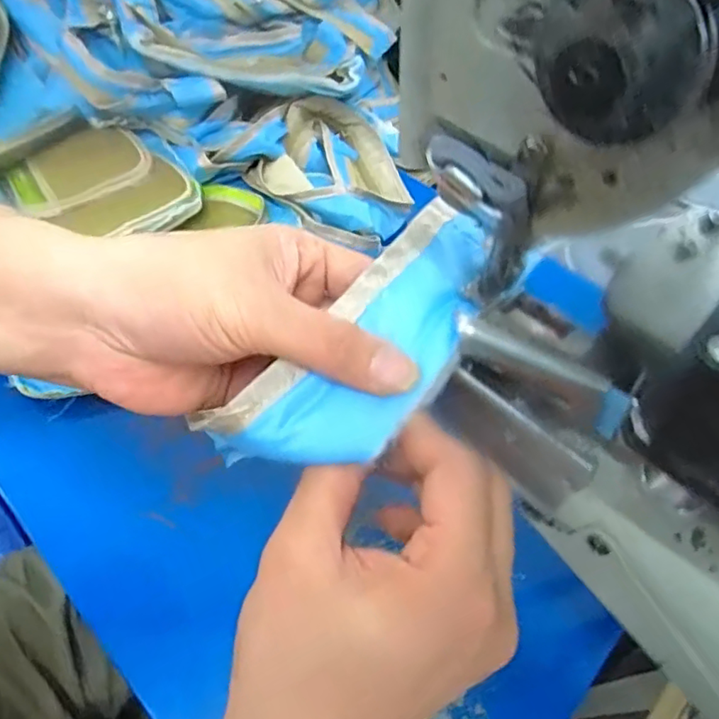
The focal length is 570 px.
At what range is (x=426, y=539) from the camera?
182 millimetres

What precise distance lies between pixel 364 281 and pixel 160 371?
0.284 feet

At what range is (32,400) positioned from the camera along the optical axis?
495mm

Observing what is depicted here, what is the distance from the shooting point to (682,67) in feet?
0.277

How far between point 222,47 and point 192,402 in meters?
0.527

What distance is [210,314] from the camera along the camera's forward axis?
0.191 meters

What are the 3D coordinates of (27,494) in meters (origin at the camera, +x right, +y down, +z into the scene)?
(-0.280, 0.114, 0.477)

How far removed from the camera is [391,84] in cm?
78.0

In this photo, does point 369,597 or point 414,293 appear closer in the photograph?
point 369,597

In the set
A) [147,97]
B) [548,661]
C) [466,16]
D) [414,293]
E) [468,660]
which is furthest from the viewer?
[147,97]

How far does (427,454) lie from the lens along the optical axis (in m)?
0.202

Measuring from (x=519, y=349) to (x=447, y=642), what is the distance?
10.0cm

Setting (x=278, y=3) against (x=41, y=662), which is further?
(x=278, y=3)

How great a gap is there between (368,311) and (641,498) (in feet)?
0.393

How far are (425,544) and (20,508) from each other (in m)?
0.426

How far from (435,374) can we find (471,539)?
6.0 cm

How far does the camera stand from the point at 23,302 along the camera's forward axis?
196 millimetres

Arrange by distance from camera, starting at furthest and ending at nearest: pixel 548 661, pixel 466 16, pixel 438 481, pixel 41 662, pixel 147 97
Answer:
pixel 147 97
pixel 41 662
pixel 548 661
pixel 438 481
pixel 466 16

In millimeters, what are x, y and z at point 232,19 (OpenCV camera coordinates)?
(-147, -392, 651)

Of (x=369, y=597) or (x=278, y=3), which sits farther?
(x=278, y=3)

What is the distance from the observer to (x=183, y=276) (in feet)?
0.625

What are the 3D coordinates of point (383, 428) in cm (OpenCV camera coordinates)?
(0.9, 2.5, 20.6)

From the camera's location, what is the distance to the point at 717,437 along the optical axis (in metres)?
0.123
